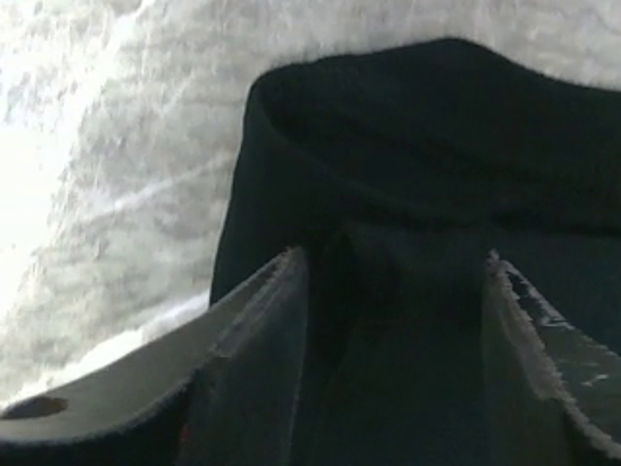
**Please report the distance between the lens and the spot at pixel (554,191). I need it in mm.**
181

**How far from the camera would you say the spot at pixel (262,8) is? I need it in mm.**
163

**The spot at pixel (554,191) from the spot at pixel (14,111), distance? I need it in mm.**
122

